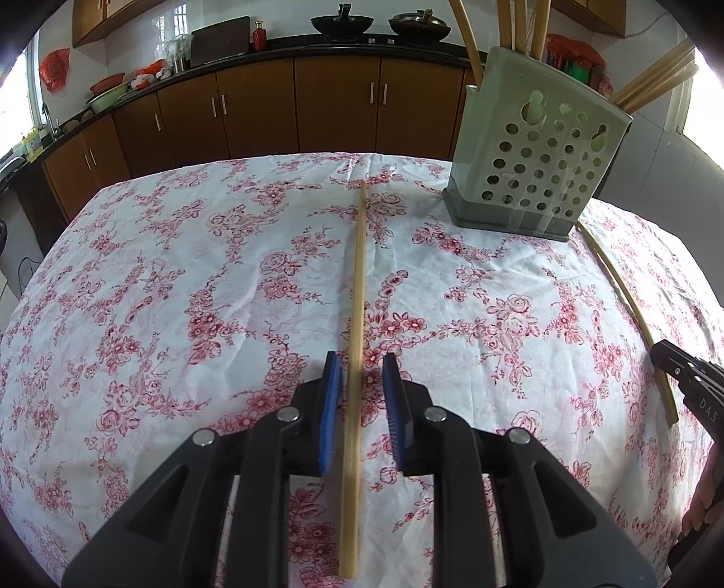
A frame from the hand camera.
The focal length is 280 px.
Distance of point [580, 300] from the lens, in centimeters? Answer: 16.4
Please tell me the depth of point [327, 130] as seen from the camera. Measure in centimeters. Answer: 114.8
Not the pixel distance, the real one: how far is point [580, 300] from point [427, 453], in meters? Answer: 0.183
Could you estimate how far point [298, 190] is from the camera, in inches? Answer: 9.1
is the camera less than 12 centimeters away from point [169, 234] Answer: no
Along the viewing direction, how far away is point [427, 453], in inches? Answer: 2.7
